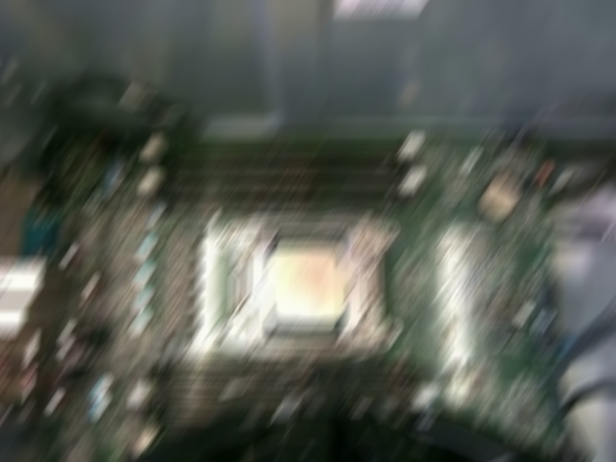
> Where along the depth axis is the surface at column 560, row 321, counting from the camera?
22.9 cm
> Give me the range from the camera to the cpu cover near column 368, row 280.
21.5 cm
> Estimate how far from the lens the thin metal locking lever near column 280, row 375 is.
21.2 cm
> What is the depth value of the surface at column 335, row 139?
23.3 cm
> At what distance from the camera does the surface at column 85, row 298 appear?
22.1 cm
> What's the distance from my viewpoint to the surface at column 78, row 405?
21.3 cm
